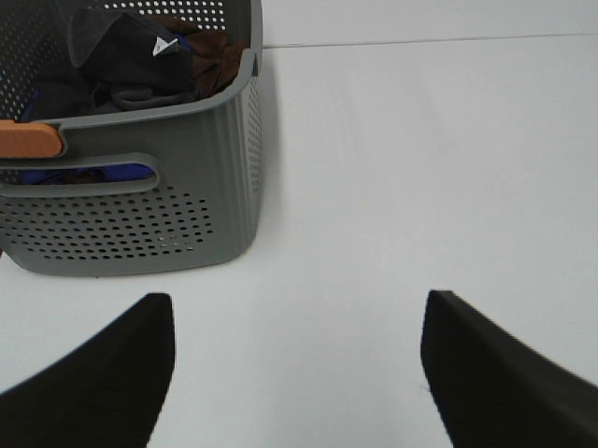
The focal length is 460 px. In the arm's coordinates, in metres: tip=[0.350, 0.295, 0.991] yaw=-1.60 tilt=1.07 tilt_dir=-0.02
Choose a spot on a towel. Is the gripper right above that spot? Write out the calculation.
Towel: at (117, 51)
Going straight down, the gripper lands: below the image
Error right in the image ≈ -0.164 m
Error up in the image ≈ 0.329 m
Image right, in the arm's axes = (cos(yaw), sin(yaw)) = (cos(-1.60), sin(-1.60)) = (-0.029, -1.000)
Image up, in the arm's axes = (-sin(yaw), cos(yaw)) = (1.000, -0.029)
Move = error right × image right + error up × image up = -0.164 × (-0.029, -1.000) + 0.329 × (1.000, -0.029) = (0.334, 0.154) m
New position = tip + move = (0.350, 0.295) + (0.334, 0.154) = (0.684, 0.449) m
Length of the move = √(0.334² + 0.154²) = 0.368 m
Lined up (within 0.02 m)? 0.368 ≥ 0.02, so no
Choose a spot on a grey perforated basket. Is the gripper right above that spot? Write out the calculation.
Grey perforated basket: at (141, 225)
Going straight down, the gripper lands: below the image
Error right in the image ≈ -0.126 m
Error up in the image ≈ 0.178 m
Image right, in the arm's axes = (cos(yaw), sin(yaw)) = (cos(-1.60), sin(-1.60)) = (-0.029, -1.000)
Image up, in the arm's axes = (-sin(yaw), cos(yaw)) = (1.000, -0.029)
Move = error right × image right + error up × image up = -0.126 × (-0.029, -1.000) + 0.178 × (1.000, -0.029) = (0.182, 0.121) m
New position = tip + move = (0.350, 0.295) + (0.182, 0.121) = (0.532, 0.416) m
Length of the move = √(0.182² + 0.121²) = 0.219 m
Lined up (within 0.02 m)? 0.219 ≥ 0.02, so no
